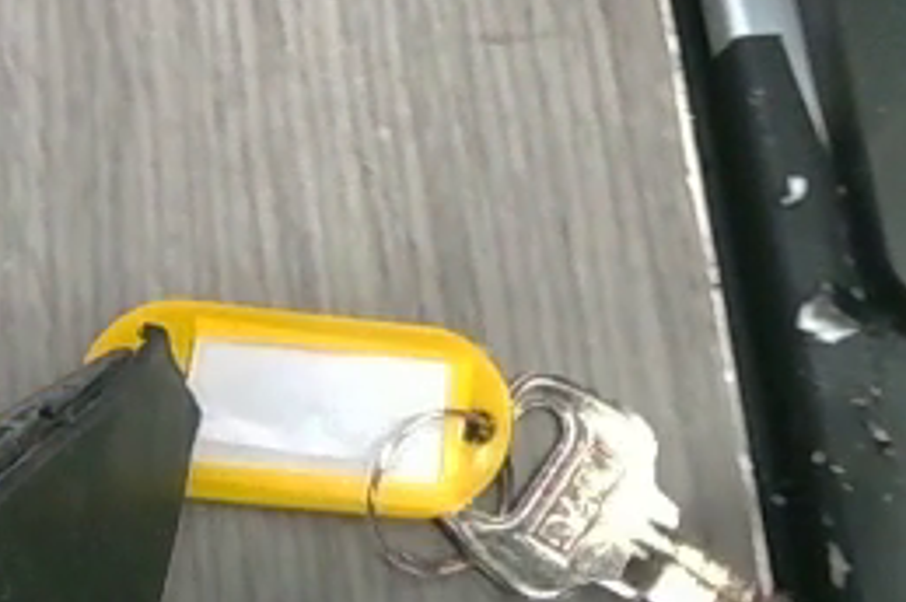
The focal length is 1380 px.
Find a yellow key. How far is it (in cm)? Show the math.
Location: (306, 393)
Edge pixels: (289, 505), (309, 317)
Span in pixels = sqrt((309 - 289)**2 + (505 - 317)**2) = 189 px
Physical span ~ 2.1 cm
Depth = focal length * physical span / span in pixels = 1380 * 2.1 / 189 = 15.3 cm
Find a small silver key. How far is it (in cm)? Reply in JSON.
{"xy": [592, 516], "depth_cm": 16.2}
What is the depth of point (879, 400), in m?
0.17
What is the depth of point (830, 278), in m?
0.17
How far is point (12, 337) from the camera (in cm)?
15.3
